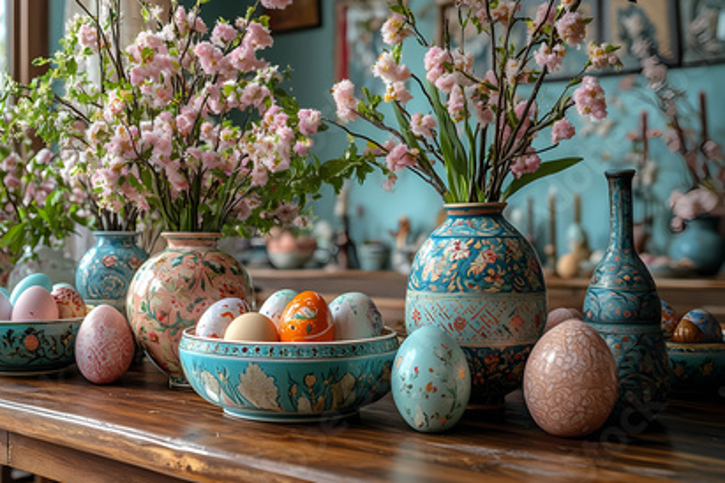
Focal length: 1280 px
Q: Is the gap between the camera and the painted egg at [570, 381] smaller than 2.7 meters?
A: yes
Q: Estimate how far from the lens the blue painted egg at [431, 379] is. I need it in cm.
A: I'd say 115.1 centimeters.
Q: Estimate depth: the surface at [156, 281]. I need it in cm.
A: I'd estimate 141.1 centimeters.
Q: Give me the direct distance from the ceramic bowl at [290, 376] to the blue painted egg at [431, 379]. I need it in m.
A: ~0.129 meters
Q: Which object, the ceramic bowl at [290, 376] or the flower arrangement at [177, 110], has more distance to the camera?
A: The flower arrangement sits farther back.
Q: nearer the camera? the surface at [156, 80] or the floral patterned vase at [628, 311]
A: The floral patterned vase at [628, 311] is nearer.
